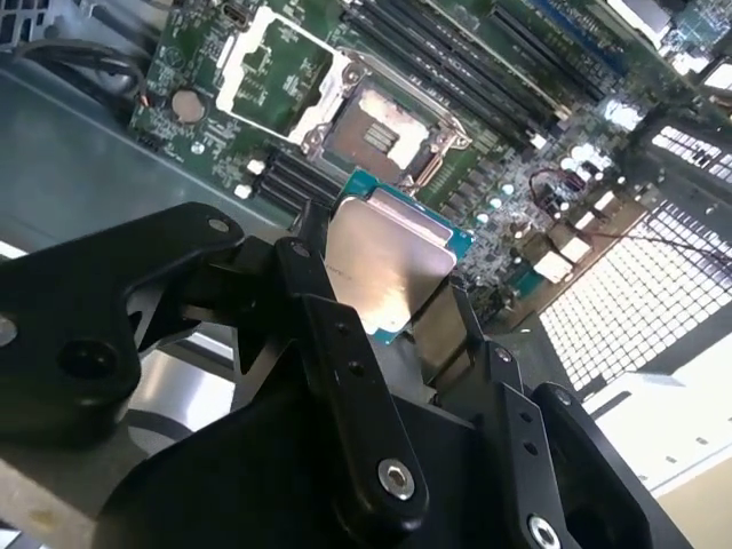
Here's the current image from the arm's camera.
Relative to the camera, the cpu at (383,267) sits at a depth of 145 millimeters.
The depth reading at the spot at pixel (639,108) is 288 millimeters.
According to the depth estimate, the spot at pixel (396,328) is 159 millimeters from the camera.
